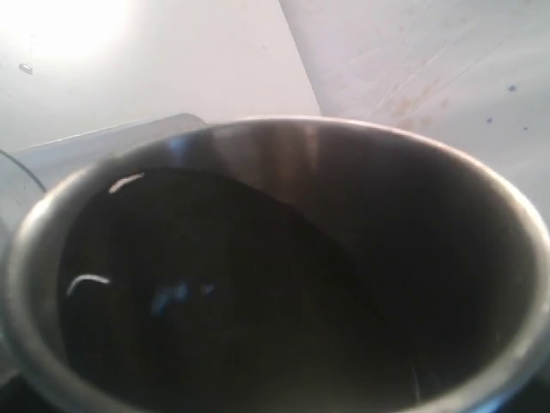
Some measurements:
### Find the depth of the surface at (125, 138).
420 mm, roughly.

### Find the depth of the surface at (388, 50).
675 mm, roughly.

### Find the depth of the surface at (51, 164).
351 mm, roughly.

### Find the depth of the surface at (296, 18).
861 mm, roughly.

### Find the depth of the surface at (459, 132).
558 mm, roughly.

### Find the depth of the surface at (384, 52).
682 mm, roughly.

